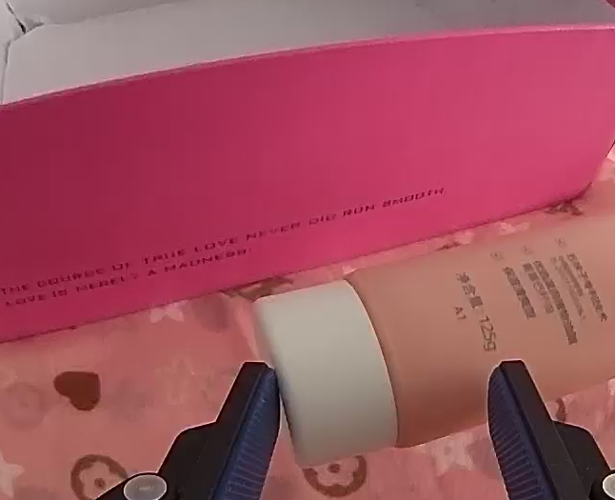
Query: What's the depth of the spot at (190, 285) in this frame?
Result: about 0.223 metres
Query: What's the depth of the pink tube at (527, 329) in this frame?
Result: about 0.131 metres
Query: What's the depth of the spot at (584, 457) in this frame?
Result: about 0.082 metres
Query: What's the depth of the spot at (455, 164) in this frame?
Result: about 0.218 metres
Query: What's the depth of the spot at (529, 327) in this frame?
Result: about 0.132 metres
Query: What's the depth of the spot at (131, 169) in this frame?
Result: about 0.170 metres
